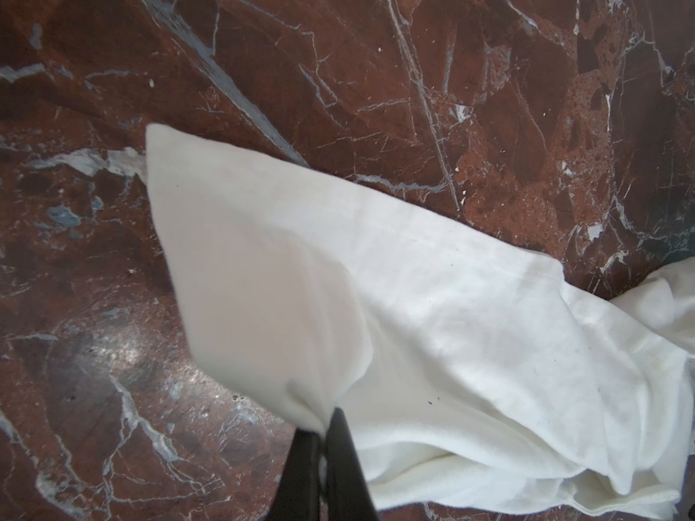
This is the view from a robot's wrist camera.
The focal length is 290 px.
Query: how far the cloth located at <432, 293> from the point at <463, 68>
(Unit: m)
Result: 0.134
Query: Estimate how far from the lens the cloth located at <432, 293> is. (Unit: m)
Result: 0.191
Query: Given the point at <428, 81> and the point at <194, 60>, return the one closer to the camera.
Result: point at <194, 60>
